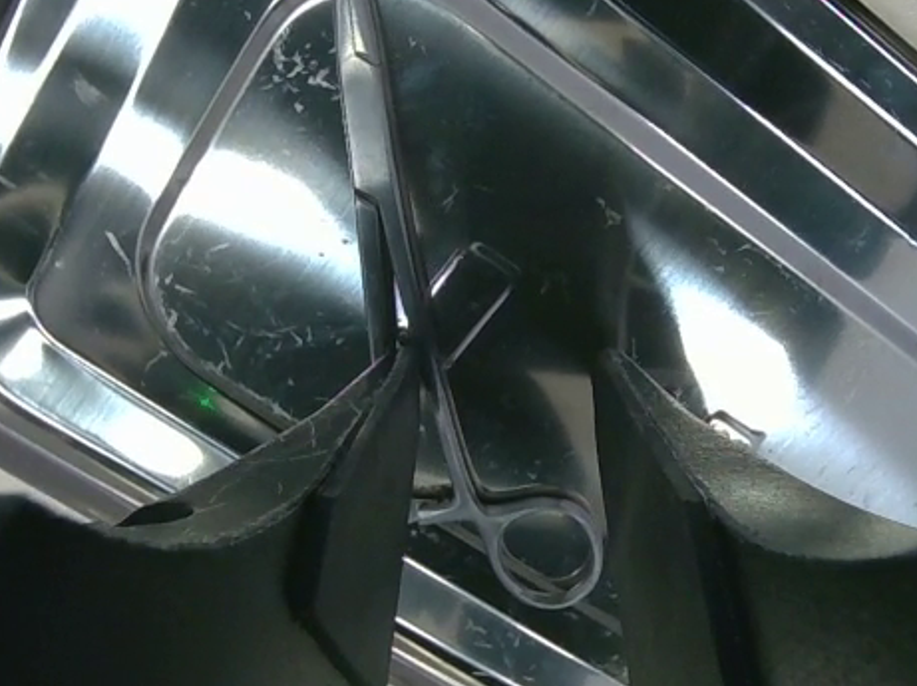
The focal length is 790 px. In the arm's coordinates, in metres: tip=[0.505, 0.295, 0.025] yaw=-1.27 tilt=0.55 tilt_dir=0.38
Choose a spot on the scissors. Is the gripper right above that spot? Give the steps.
Scissors: pixel (382, 201)
Going straight down, the gripper lands at: (505, 355)
Error right in the image ≈ -0.022 m
Error up in the image ≈ 0.032 m
Image right, in the arm's axes = (cos(yaw), sin(yaw)) = (cos(-1.27), sin(-1.27)) = (0.296, -0.955)
Image up, in the arm's axes = (-sin(yaw), cos(yaw)) = (0.955, 0.296)
Move = error right × image right + error up × image up = -0.022 × (0.296, -0.955) + 0.032 × (0.955, 0.296) = (0.024, 0.030) m
Goal = tip + move = (0.505, 0.295) + (0.024, 0.030) = (0.529, 0.325) m
Length of the move = √(0.024² + 0.030²) = 0.038 m
Lined up (within 0.02 m)? 0.038 ≥ 0.02, so no
